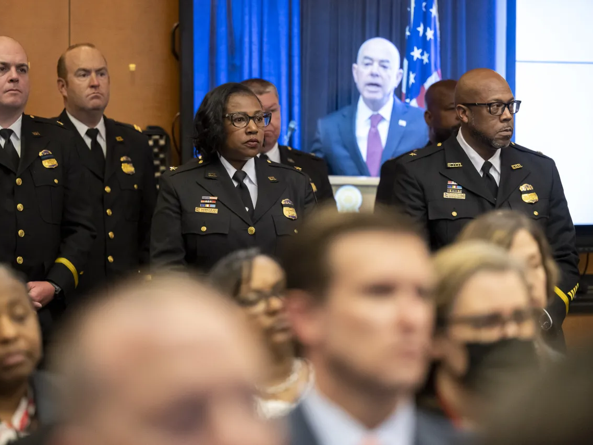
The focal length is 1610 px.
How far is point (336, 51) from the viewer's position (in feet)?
32.4

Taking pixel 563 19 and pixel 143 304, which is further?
pixel 563 19

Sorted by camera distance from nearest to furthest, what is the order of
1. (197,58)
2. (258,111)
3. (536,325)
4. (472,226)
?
(536,325)
(472,226)
(258,111)
(197,58)

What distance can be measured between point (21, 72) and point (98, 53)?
1407 mm

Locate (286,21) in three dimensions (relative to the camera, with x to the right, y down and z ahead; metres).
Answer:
(-0.06, -1.22, 9.80)

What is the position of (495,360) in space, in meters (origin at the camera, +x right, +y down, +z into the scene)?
(0.36, 0.25, 2.91)

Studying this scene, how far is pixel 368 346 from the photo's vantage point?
86.2 inches

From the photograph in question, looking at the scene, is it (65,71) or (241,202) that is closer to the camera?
(241,202)

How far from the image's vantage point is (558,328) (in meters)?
6.30

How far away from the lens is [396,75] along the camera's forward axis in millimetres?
10099

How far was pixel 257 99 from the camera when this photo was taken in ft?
21.7

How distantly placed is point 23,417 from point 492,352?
3.44 ft

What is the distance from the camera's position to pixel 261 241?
646cm

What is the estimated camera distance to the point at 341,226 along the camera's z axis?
7.85 feet

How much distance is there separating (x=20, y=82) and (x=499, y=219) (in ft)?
10.6

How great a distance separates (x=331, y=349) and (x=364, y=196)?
7.65m

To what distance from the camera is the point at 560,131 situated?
1051 cm

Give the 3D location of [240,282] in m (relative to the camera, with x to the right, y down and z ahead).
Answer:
(-0.13, 0.14, 3.72)

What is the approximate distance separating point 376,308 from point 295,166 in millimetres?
6531

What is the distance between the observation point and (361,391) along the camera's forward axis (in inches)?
87.6

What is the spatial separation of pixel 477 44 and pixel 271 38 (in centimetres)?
139

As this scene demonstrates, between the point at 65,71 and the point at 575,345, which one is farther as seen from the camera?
the point at 65,71

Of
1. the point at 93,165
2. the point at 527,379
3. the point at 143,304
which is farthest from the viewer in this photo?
the point at 93,165
